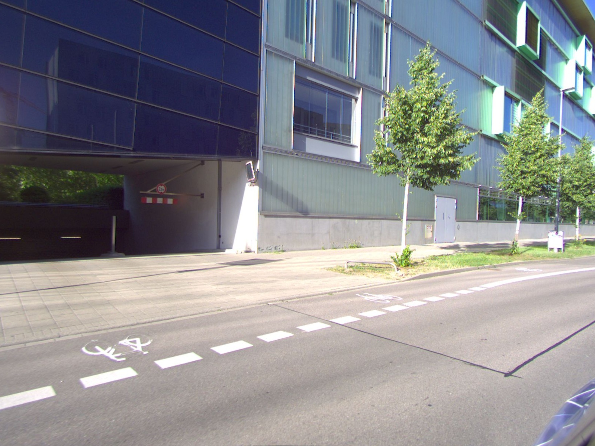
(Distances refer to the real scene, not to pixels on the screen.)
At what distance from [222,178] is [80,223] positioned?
42.6ft

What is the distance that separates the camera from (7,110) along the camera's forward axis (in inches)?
332

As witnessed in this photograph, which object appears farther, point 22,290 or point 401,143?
point 401,143

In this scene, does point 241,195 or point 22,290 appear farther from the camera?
point 241,195

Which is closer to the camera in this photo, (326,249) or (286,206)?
(286,206)

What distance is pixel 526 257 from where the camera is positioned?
16566 millimetres

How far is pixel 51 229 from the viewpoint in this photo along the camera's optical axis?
22.6m

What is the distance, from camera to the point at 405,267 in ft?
38.7

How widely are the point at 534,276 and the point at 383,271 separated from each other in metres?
4.45

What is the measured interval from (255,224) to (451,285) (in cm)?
695

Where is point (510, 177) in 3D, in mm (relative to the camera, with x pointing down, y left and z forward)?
(-2072, -10088, 17911)

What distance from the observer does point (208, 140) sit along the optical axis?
11.9 meters

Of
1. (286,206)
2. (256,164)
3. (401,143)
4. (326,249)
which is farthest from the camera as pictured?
(326,249)

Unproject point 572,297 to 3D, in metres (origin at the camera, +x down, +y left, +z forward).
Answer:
(1.51, -5.77, 8.01)

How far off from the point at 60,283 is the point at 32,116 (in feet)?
14.1

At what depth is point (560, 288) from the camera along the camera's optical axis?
29.5 ft

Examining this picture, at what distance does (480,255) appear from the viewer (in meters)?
16.0

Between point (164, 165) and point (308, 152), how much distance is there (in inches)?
304

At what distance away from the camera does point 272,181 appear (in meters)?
13.8

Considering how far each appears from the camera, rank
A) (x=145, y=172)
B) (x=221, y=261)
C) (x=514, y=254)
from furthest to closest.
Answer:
(x=145, y=172) → (x=514, y=254) → (x=221, y=261)

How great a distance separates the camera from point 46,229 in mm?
21786

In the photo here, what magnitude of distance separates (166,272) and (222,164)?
6.84 metres

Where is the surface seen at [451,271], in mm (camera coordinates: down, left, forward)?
(1460, -4811, 11829)
